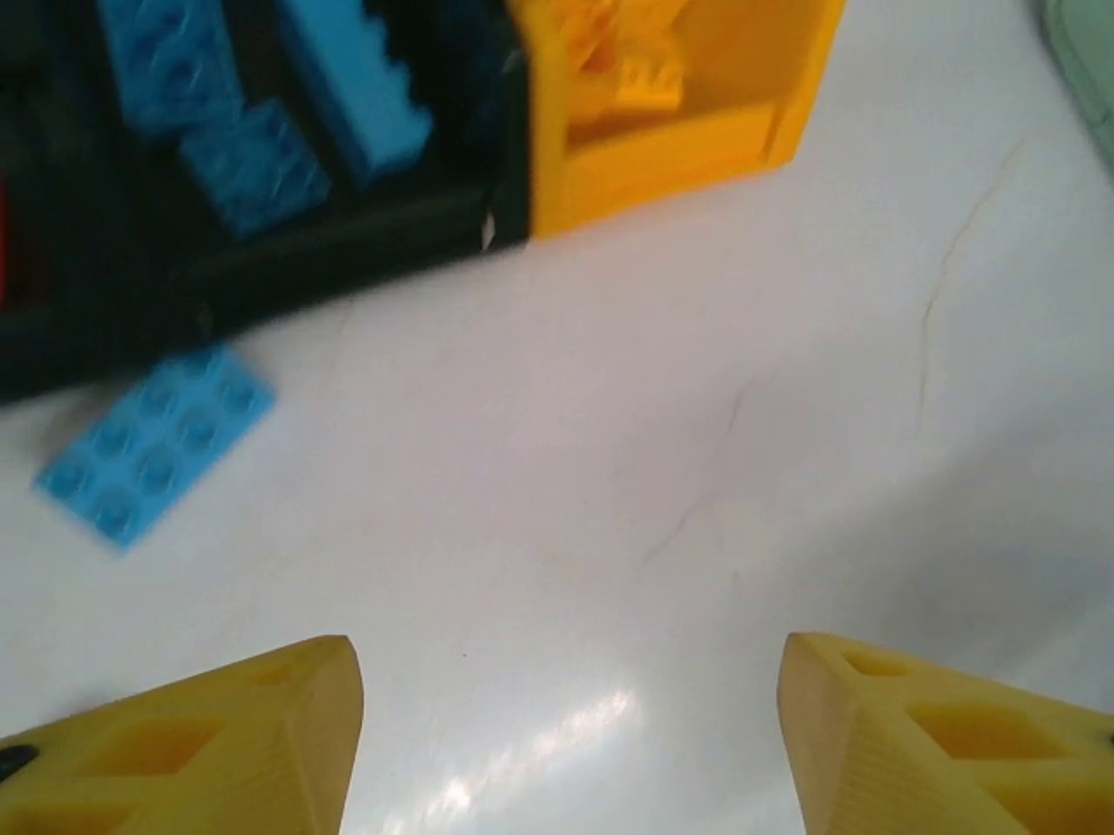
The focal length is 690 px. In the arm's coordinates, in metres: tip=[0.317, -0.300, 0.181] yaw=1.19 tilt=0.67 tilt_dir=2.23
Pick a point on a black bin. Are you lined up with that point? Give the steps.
Black bin: at (348, 253)
Where the gripper would land if lowered vertically: (403, 566)
Offset right in the picture: about -0.023 m
Offset up in the picture: about 0.096 m
Picture right, in the arm's axes = (cos(yaw), sin(yaw)) = (cos(1.19), sin(1.19)) = (0.372, 0.928)
Picture up, in the arm's axes = (-sin(yaw), cos(yaw)) = (-0.928, 0.372)
Move = offset right * picture right + offset up * picture up = -0.023 * (0.372, 0.928) + 0.096 * (-0.928, 0.372) = (-0.098, 0.014) m
New position = tip + move = (0.317, -0.300) + (-0.098, 0.014) = (0.219, -0.286) m
Length of the move = sqrt((-0.098)^2 + 0.014^2) = 0.099 m
Lined up (within 0.02 m)? 0.099 >= 0.02, so no
